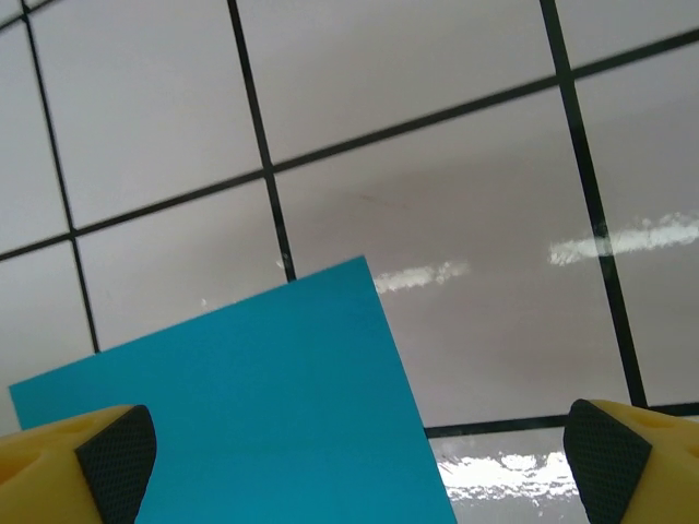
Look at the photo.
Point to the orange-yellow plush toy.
I can't answer that: there isn't an orange-yellow plush toy in the photo.

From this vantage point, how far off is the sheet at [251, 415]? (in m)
0.164m

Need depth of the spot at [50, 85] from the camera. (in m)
0.187m

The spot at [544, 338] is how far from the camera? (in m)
0.131m

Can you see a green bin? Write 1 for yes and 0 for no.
0

